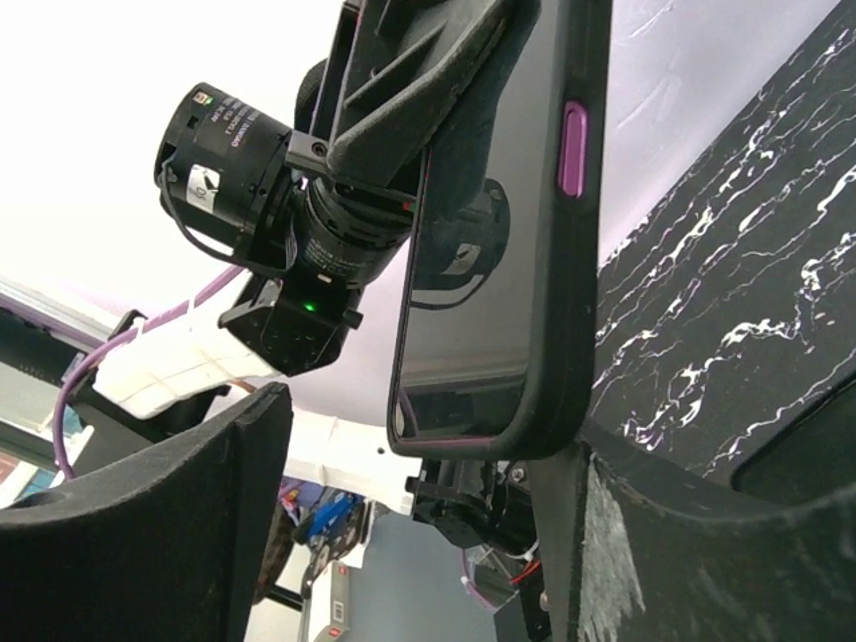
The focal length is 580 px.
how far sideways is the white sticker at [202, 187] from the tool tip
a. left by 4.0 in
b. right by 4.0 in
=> a
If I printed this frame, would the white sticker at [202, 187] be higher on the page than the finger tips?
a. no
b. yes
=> b
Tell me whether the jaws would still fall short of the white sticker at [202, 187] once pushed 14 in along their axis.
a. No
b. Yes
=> a
